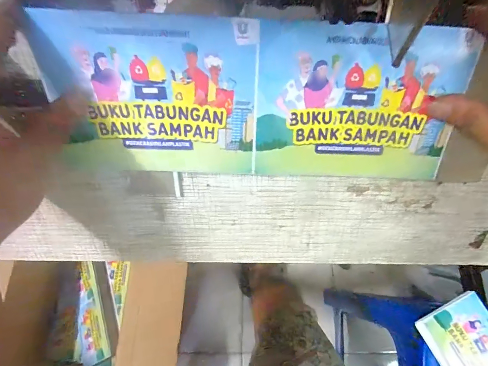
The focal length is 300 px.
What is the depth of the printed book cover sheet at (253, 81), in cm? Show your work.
Edge pixels: (24, 35), (480, 55)
True size ≈ 34.3 cm
Size in pixels = √((480 − 24)² + (55 − 35)²) = 456 px
Depth = focal length × true size ÷ size in pixels = 300 × 34.3 ÷ 456 = 22.6 cm
